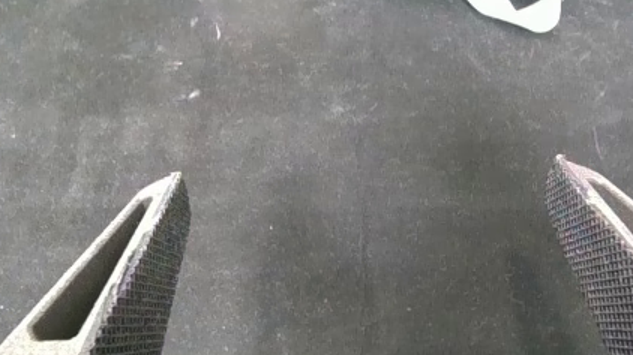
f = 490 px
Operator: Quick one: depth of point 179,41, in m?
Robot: Somewhere near 0.234 m.
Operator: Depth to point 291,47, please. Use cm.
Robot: About 23.1 cm.
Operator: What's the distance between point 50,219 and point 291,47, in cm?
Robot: Close to 12.9 cm.
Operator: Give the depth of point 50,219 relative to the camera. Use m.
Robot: Roughly 0.198 m from the viewpoint.
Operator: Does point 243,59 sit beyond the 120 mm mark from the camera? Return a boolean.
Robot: true
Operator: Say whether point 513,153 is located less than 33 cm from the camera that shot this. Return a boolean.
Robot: true
